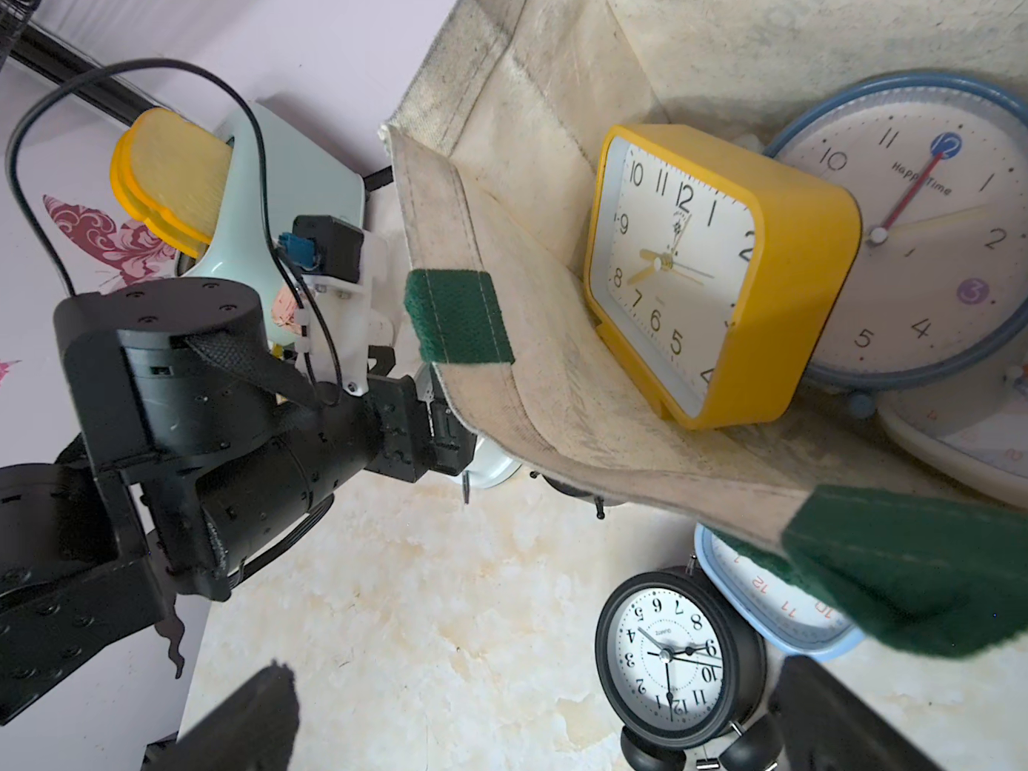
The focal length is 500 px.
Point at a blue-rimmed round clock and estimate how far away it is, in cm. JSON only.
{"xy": [952, 167], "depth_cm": 20.9}
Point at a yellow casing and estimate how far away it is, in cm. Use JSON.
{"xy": [803, 209], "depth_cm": 17.6}
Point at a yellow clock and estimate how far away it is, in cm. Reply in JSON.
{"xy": [725, 241], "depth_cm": 19.6}
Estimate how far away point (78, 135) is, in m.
0.592
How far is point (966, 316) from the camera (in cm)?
20.4
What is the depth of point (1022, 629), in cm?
7.6
